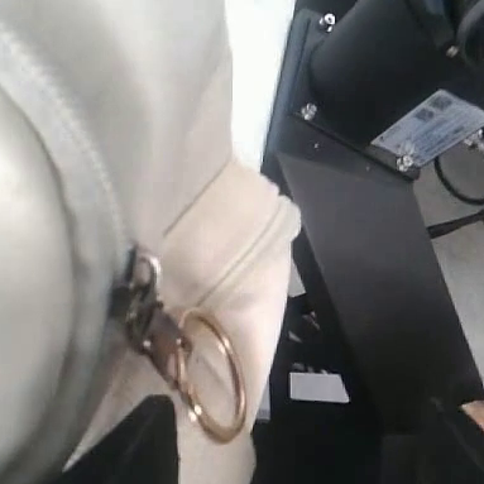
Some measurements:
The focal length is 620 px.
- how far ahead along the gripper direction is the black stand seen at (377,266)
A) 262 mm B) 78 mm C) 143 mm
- A
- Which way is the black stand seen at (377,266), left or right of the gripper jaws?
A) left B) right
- B
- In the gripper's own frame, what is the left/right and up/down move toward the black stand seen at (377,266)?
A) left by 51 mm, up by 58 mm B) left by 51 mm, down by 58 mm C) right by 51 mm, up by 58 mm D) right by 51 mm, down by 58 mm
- D
